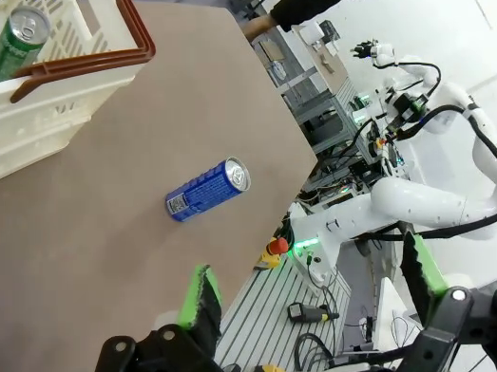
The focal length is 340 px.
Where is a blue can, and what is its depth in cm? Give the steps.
Pixel: (209, 190)
Edge pixels: (198, 176), (216, 205)
Size in the image = sqrt((216 - 198)**2 + (205 - 176)**2) = 34 px
Actual size ~ 4.9 cm
Depth = focal length * actual size / size in the image = 340 * 4.9 / 34 = 49.0 cm
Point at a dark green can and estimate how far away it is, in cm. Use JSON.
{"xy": [18, 43], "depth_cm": 23.9}
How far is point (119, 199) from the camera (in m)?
0.436
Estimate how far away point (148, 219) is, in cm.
46.6
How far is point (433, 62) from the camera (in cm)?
364.1
